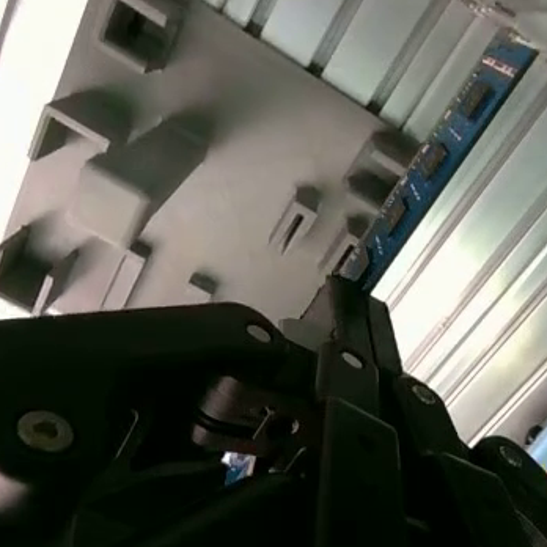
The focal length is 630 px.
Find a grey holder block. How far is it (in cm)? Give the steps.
Location: (95, 117)
Opposite edges: (36, 128), (130, 117)
Apparent size = √((130 - 36)² + (128 - 117)²) = 95 px
Actual size ≈ 5.5 cm
Distance from the camera = focal length × actual size / apparent size = 630 × 5.5 / 95 = 36.5 cm
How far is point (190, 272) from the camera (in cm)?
40.8
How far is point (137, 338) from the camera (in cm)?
9.8
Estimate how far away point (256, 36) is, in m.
0.342
